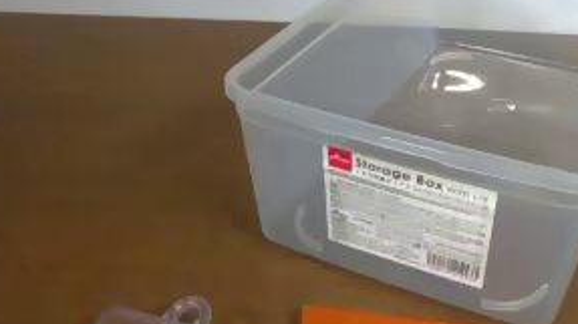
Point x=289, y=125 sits 11.7 inches from the camera.
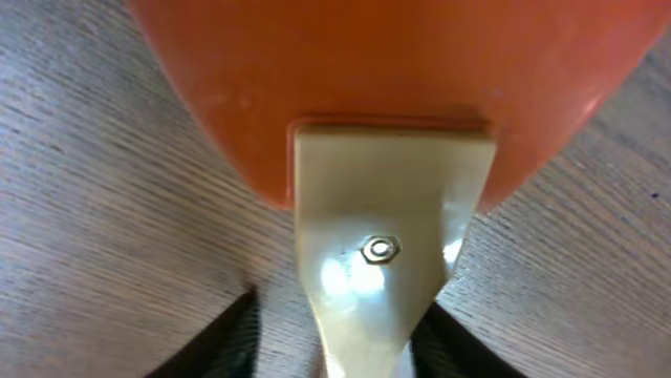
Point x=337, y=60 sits 2.0 inches from the camera.
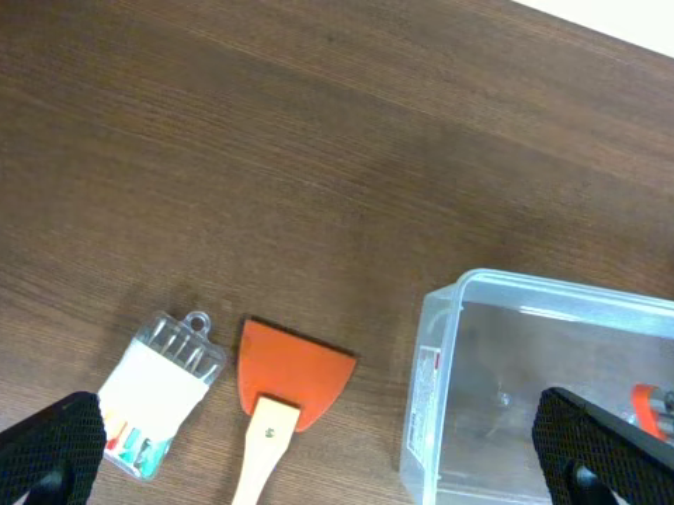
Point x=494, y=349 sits 16.0 inches from the camera.
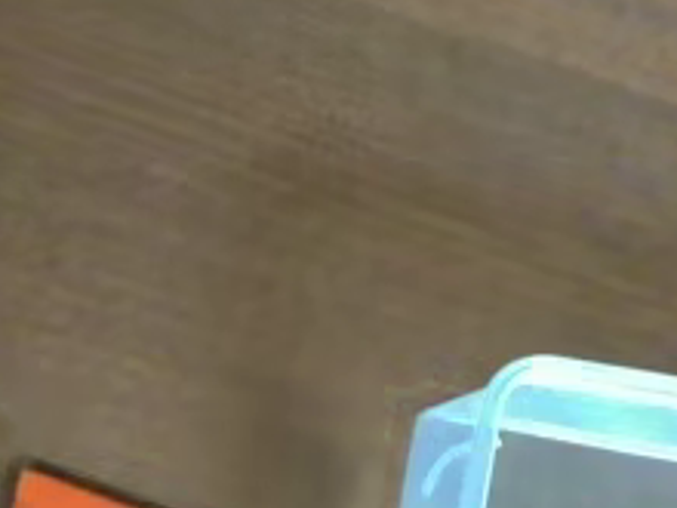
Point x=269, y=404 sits 15.4 inches from the camera.
